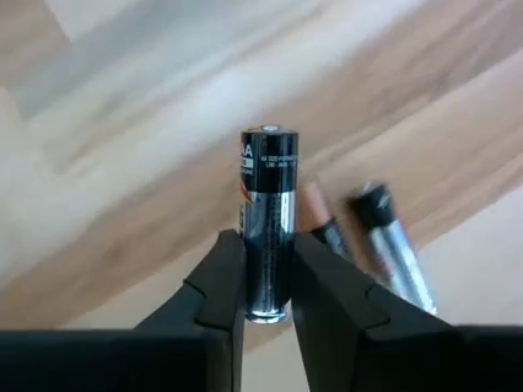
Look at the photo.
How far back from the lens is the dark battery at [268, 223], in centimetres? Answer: I'd estimate 9.3 centimetres.
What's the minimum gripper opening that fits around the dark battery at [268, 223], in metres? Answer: Maybe 0.013 metres.
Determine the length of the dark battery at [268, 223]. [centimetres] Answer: 4.6 centimetres, roughly.
